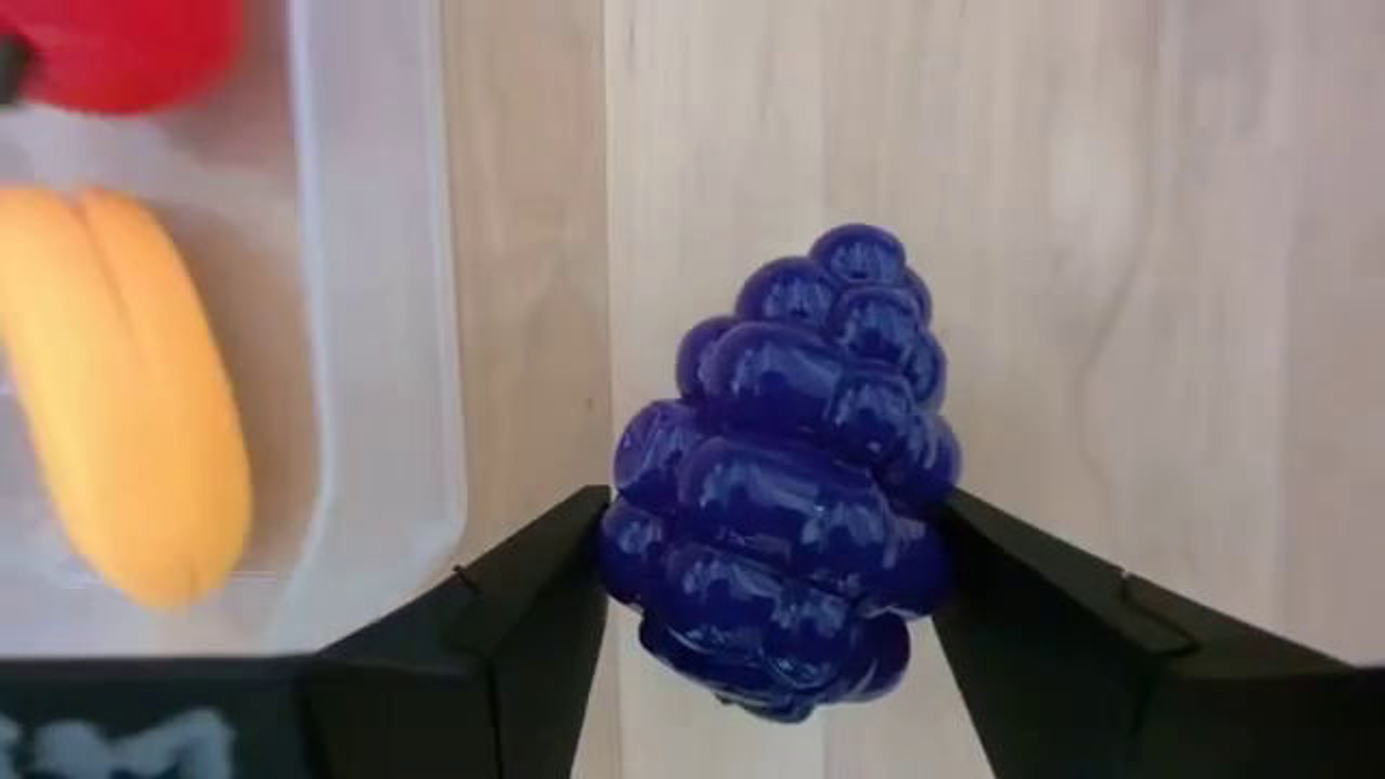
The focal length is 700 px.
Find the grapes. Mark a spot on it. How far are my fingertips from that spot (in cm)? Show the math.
Where the fingertips would meet: pixel (764, 514), depth ~ 10.9 cm
Grapes: pixel (784, 500), depth ~ 8.7 cm
Forward = object depth - fingertip depth = 8.7 - 10.9 = -2.2 cm
Right of the fingertips ~ 0.0 cm
Down from the fingertips ~ -0.5 cm
Straight-line distance = sqrt(forward**2 + right**2 + down**2) = sqrt((-2.2)**2 + 0.0**2 + (-0.5)**2) = 2.3 cm
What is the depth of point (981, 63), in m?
0.150
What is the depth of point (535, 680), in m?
0.069
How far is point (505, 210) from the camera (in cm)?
16.1
